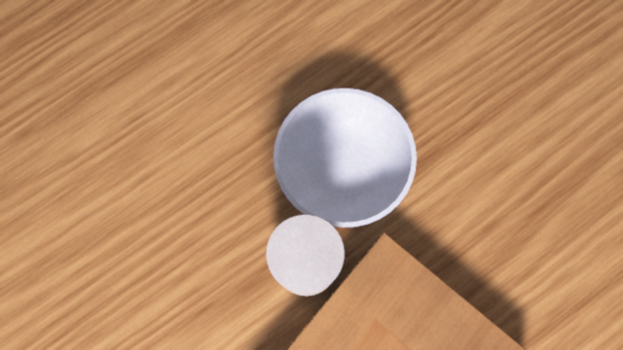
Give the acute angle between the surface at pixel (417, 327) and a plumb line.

around 90 degrees

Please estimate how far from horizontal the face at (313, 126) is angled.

around 45 degrees

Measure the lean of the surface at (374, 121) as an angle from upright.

around 37 degrees

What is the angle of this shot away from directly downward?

around 12 degrees

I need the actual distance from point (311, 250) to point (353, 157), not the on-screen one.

around 0.112 meters

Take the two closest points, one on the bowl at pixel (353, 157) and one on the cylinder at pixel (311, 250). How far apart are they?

around 0.005 meters

